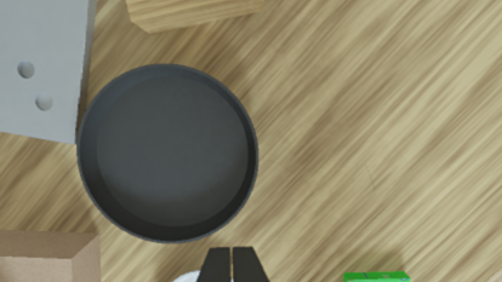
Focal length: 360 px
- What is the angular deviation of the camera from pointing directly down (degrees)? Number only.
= 6
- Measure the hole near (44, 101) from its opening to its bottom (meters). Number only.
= 0.003
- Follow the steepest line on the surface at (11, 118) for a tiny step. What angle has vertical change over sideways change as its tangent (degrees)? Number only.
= 0
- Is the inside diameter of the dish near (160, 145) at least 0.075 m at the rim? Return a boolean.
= true
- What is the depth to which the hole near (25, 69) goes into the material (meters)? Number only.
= 0.005
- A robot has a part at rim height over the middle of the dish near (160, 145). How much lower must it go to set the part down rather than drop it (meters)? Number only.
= 0.015
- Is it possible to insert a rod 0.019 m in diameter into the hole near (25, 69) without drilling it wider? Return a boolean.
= false
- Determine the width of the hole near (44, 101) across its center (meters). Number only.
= 0.012
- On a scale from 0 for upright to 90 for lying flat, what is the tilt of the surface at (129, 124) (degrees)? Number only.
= 90
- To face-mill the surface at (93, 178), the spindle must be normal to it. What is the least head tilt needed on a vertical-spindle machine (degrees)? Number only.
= 70
